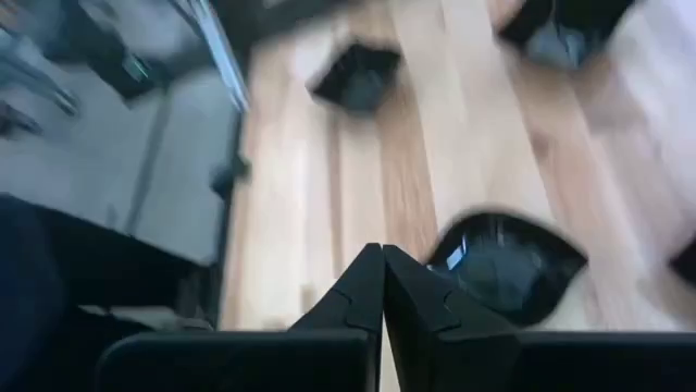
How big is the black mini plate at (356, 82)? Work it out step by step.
Physical size ~ 7.7 cm
Edge pixels: (339, 106), (375, 48)
Apparent size = sqrt((375 - 339)**2 + (106 - 48)**2) = 68 px
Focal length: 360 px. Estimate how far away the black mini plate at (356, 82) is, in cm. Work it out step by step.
Distance from the camera = focal length * physical size / apparent size = 360 * 7.7 / 68 = 40.8 cm
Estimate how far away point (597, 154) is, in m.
0.279
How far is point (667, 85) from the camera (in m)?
0.276
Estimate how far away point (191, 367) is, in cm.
3.8
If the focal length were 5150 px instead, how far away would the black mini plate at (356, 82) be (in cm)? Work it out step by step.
Distance from the camera = focal length * physical size / apparent size = 5150 * 7.7 / 68 = 583.2 cm
